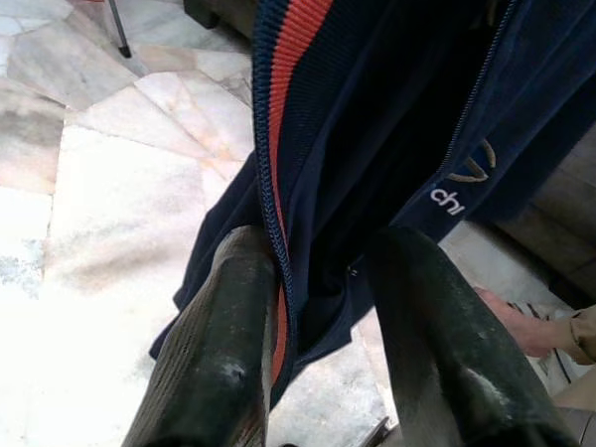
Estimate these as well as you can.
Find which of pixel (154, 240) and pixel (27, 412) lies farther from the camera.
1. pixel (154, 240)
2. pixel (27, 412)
1
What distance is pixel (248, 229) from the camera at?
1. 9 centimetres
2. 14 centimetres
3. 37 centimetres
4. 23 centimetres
1
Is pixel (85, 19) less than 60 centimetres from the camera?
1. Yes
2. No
2
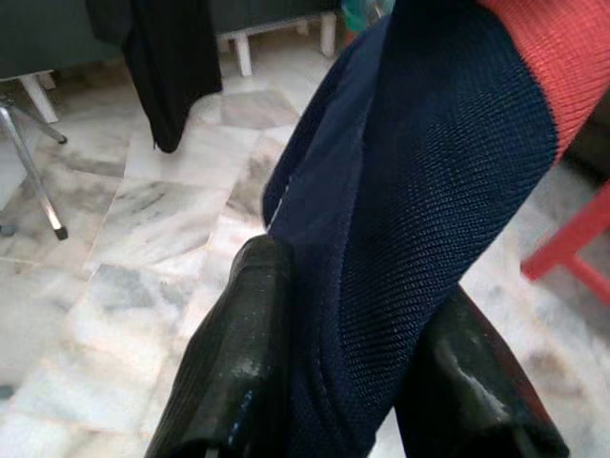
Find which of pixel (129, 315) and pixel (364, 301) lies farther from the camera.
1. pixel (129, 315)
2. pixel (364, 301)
1
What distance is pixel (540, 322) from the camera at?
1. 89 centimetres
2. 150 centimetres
1
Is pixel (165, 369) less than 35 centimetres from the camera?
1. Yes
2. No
2
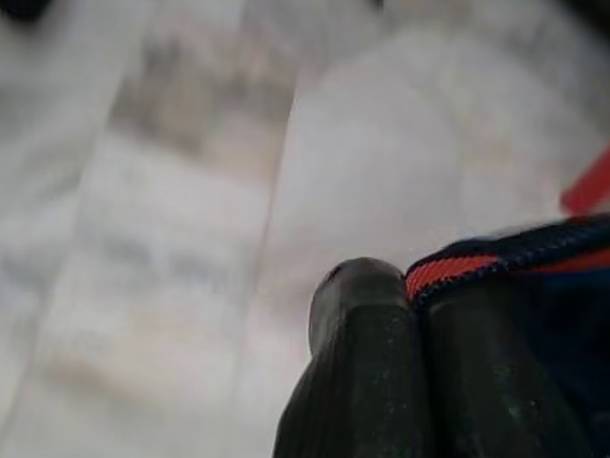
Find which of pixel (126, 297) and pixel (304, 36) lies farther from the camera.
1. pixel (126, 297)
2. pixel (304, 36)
2
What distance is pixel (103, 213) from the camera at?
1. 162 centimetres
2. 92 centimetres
2
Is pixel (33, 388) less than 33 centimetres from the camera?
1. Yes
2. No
2
